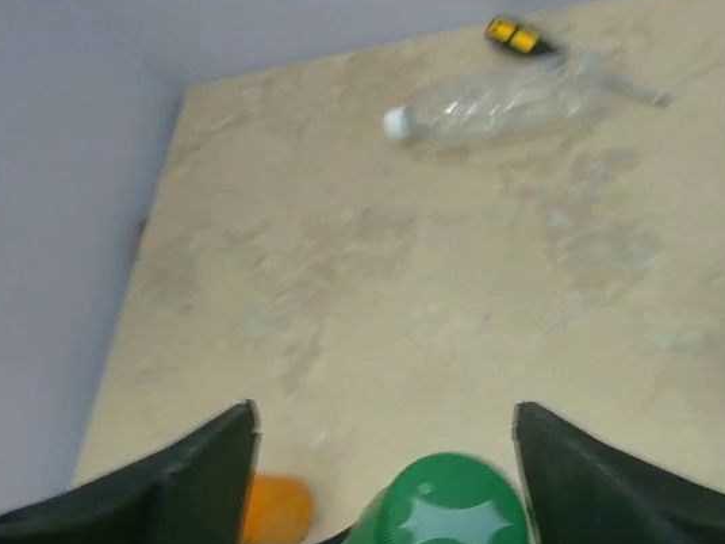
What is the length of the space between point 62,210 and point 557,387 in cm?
59.5

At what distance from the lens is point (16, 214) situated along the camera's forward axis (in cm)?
67.0

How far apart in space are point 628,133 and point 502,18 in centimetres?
18.2

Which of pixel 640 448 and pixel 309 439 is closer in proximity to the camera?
pixel 640 448

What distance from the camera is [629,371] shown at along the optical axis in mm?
443

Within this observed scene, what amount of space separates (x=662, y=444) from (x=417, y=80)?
44.1 centimetres

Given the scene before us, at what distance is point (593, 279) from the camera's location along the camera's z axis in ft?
1.58

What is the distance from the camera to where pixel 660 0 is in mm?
538

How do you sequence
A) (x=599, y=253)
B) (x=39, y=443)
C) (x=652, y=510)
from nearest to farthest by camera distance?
(x=652, y=510) → (x=599, y=253) → (x=39, y=443)

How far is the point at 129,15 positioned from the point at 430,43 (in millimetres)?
380

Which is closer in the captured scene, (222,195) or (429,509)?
(429,509)

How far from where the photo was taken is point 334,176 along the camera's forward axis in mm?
659

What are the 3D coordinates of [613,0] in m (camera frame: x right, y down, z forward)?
(0.247, -0.267, 0.564)

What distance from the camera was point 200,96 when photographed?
0.83 m

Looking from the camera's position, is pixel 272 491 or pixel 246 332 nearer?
pixel 272 491

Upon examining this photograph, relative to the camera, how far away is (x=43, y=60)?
696mm

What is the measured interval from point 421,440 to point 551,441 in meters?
0.40

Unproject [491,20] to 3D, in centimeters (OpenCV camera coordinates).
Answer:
(13.3, -25.8, 59.7)

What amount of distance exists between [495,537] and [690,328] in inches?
15.70

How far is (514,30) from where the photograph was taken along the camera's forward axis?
573 millimetres

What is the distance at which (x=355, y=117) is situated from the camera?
0.68 m

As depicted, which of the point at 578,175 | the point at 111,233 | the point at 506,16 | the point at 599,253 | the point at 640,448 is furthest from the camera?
the point at 111,233

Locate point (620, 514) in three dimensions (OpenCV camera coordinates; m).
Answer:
(0.039, 0.037, 0.086)
